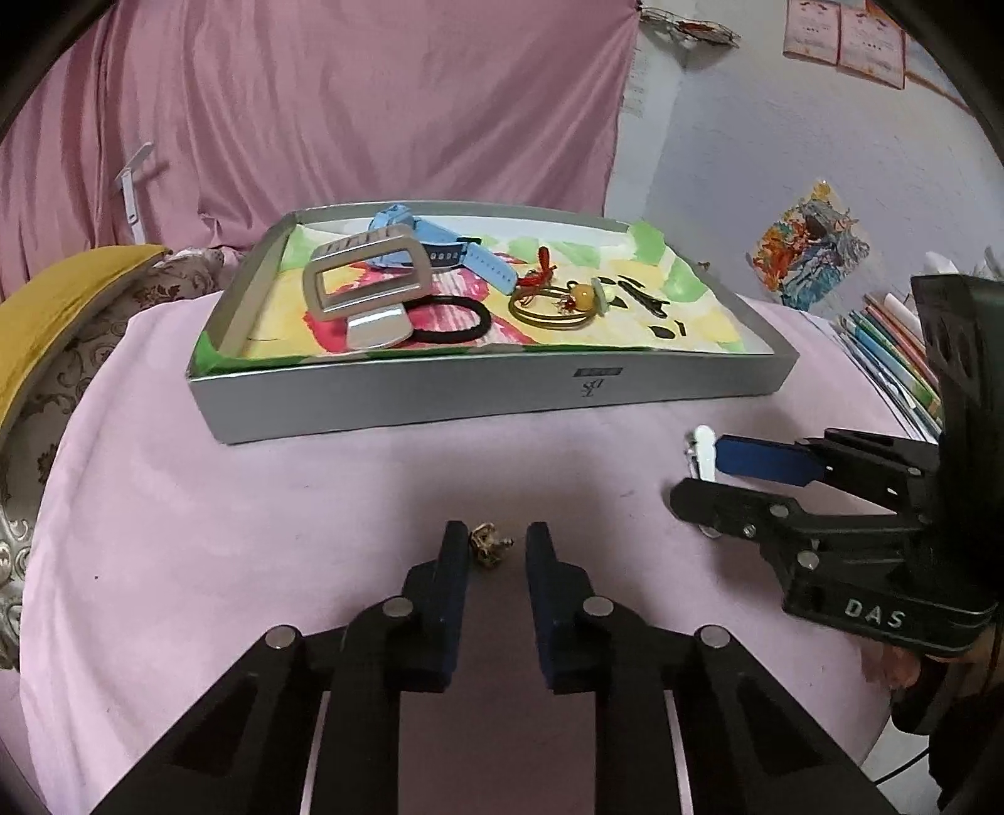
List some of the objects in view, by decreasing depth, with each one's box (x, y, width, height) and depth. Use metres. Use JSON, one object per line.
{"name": "blue wristwatch", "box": [367, 204, 151, 91], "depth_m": 0.237}
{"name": "gold bracelet", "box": [508, 287, 89, 43], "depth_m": 0.223}
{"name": "black hair tie", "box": [404, 295, 88, 50], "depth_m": 0.199}
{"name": "silver belt buckle", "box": [302, 224, 130, 126], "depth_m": 0.175}
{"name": "gray shallow box", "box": [187, 202, 611, 242], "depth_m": 0.127}

